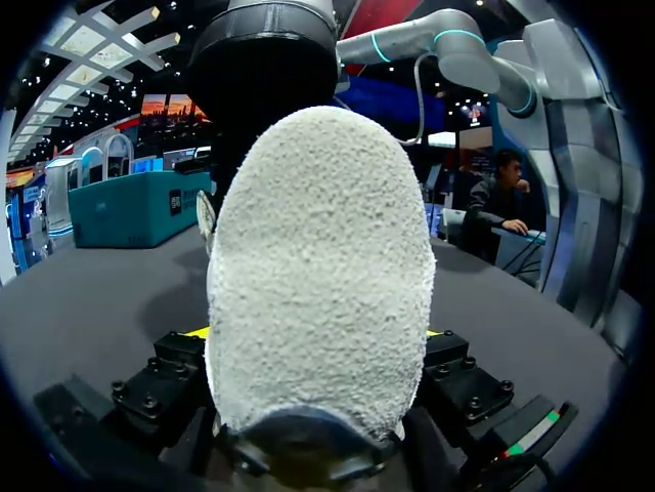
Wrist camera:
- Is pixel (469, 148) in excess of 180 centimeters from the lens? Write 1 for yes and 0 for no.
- 1
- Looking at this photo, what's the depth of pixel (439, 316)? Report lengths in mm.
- 176 millimeters
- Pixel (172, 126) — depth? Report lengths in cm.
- 389.7 centimeters
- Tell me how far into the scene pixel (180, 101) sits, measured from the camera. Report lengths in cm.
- 372.9 centimeters
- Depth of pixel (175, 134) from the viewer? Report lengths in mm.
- 4022 millimeters
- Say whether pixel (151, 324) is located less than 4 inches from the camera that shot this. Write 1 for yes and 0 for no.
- 0
